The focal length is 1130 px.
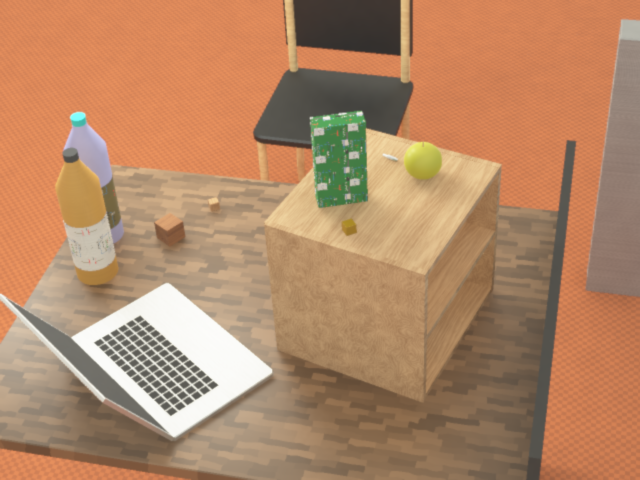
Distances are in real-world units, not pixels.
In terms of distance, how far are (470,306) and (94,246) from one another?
0.772 metres

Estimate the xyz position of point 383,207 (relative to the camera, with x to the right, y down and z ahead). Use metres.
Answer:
(0.114, -0.058, 2.027)

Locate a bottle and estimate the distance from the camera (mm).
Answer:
[85,221], 2272 mm

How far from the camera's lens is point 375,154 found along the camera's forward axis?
84.75 inches

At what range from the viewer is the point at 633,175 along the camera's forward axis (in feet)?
10.662

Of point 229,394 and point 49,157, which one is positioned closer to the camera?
point 229,394

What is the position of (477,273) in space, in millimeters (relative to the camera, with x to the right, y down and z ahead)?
(318, 68, 2289)

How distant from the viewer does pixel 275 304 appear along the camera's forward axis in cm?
212.6

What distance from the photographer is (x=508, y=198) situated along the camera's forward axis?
3946 millimetres

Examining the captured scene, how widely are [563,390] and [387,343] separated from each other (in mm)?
1372

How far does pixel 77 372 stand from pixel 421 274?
60.2 centimetres

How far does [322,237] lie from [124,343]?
19.96 inches

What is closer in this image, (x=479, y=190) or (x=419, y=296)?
(x=419, y=296)

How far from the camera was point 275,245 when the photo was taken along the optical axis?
2025 millimetres

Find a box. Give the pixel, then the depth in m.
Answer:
(339, 159), 1.973 m

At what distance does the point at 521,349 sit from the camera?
2.176 m

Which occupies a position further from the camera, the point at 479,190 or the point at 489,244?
the point at 489,244

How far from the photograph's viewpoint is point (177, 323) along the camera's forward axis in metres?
2.261

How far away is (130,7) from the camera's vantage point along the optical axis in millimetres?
5153
